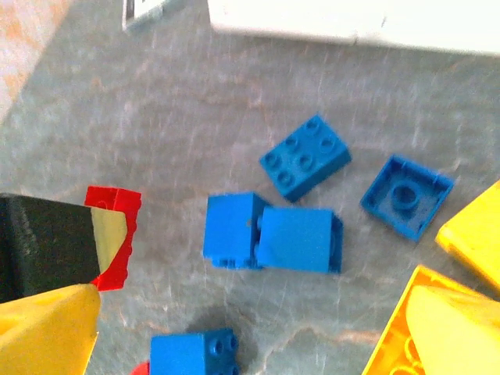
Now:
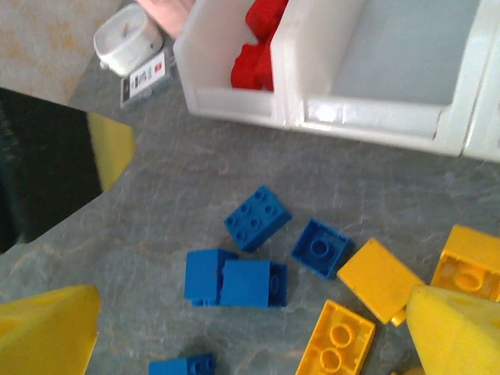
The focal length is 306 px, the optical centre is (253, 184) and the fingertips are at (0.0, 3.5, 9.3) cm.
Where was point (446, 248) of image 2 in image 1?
out of view
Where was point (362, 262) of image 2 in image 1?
[484, 214]
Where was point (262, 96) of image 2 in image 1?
out of view
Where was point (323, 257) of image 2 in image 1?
[411, 208]
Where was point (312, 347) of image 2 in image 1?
[392, 330]
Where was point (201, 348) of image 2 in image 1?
[218, 321]
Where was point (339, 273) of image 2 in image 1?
[445, 228]
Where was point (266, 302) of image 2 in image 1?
[327, 264]
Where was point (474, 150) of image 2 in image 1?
out of view
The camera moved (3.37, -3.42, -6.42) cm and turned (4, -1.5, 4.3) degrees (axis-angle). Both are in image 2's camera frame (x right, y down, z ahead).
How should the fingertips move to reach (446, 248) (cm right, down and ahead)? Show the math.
In image 1: out of view, so can't triangulate
Depth by eye: about 17.1 cm
Right of the camera = (x - centre x) * depth / focal length = (446 - 253) * 17.1 / 306 = 10.8 cm
Down from the camera = (y - centre y) * depth / focal length = (248 - 184) * 17.1 / 306 = 3.6 cm
Offset = (right, down, depth) - fingertips = (10.8, 3.6, 17.1) - (0.0, 3.5, 9.3) = (10.8, 0.1, 7.8) cm
Would closing now pinch that exact spot? no
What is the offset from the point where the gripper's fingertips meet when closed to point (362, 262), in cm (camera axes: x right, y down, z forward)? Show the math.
In image 1: (484, 214)
Lens distortion: small
Without the rotation = (484, 214) rotated by (-4, 1.5, -4.3) degrees = (501, 218)
Parallax in x = 501 - 362 = 139 px
Pixels from centre = 501 - 253 = 248 px
Depth = (focal length * move right - pixels from centre * move ahead) / parallax = (306 * 3.37 - 248 * (-6.42)) / 139 = (1031.22 - (-1592.16)) / 139 = 2623.38 / 139 = 18.9 cm
Right of the camera = (x - centre x) * depth / focal length = (362 - 253) * 18.9 / 306 = 6.7 cm
Down from the camera = (y - centre y) * depth / focal length = (262 - 184) * 18.9 / 306 = 4.8 cm
Offset = (right, down, depth) - fingertips = (6.7, 4.8, 18.9) - (0.0, 3.5, 9.3) = (6.7, 1.3, 9.6) cm
Would closing now pinch that exact spot? no
